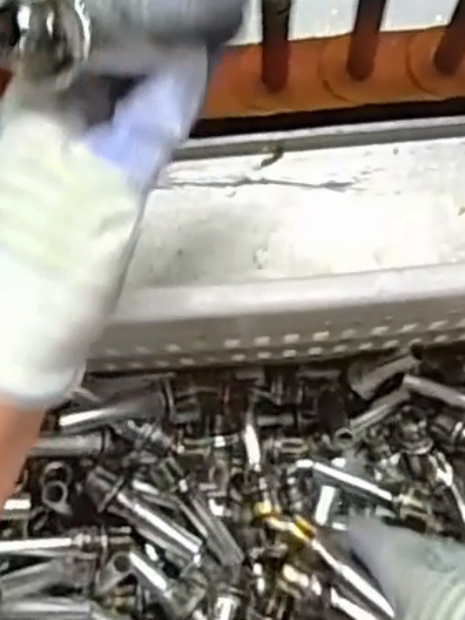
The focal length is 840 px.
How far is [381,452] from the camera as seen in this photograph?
0.598 m

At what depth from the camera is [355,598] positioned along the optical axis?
472 millimetres

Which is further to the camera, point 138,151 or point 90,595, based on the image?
point 90,595

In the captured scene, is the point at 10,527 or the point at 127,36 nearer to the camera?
the point at 127,36

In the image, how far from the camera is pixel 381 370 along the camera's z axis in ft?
1.890

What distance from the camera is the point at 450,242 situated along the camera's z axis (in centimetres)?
48.7

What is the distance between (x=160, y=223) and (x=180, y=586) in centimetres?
23.2

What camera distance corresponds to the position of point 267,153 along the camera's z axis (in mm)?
501

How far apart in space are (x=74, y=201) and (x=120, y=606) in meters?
0.376

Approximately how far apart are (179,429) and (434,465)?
0.570 ft

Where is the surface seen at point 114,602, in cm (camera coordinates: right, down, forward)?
(-7.4, 18.7, 56.5)

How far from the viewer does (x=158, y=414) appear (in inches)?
21.09

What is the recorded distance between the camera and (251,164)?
1.635ft

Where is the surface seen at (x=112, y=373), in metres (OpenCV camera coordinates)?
(-0.077, 0.039, 0.553)

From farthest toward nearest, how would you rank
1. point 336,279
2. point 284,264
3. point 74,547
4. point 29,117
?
1. point 74,547
2. point 284,264
3. point 336,279
4. point 29,117

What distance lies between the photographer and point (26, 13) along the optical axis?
0.235 metres

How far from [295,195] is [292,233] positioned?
2.4cm

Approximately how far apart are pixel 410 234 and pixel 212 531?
0.230 m

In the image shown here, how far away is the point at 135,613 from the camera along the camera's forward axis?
56.6cm

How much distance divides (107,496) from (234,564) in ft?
0.300

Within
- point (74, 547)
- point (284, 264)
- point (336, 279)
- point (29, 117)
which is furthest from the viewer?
point (74, 547)

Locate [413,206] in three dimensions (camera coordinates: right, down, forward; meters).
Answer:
(0.109, -0.062, 0.490)

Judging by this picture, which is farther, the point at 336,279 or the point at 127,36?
the point at 336,279
